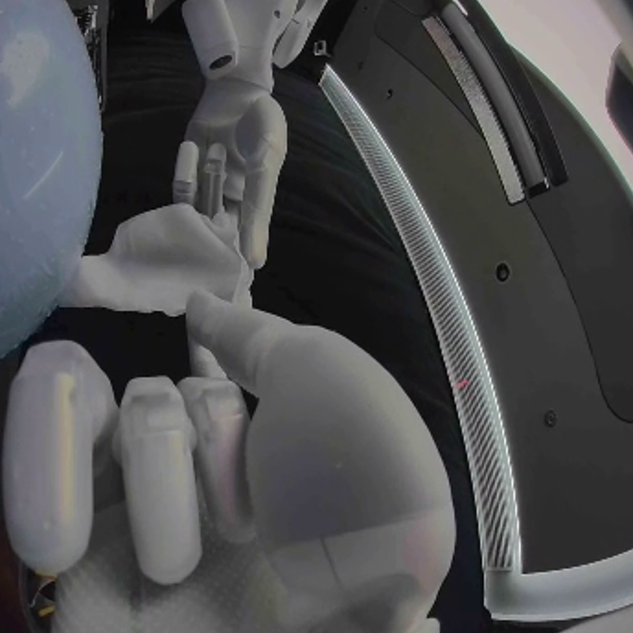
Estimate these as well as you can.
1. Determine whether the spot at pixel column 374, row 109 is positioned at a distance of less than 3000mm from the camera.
Yes
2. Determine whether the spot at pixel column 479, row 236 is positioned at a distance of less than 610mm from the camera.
No
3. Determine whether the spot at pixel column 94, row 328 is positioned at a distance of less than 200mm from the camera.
No
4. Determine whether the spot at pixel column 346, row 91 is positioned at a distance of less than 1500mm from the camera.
No
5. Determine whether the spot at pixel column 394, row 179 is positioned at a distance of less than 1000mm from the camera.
No
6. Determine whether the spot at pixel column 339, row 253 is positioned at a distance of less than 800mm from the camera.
No
